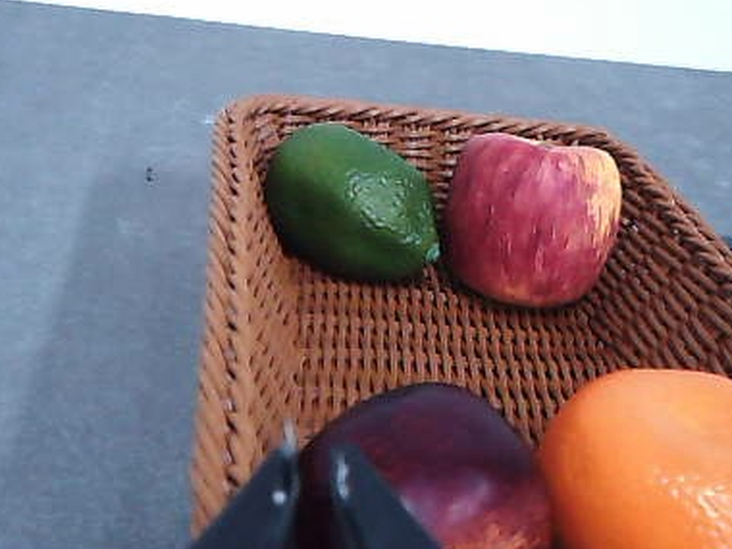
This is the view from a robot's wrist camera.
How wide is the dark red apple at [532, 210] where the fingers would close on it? 6.7 cm.
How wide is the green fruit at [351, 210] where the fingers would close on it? 7.8 cm.
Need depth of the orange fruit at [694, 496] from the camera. 21.2 cm.
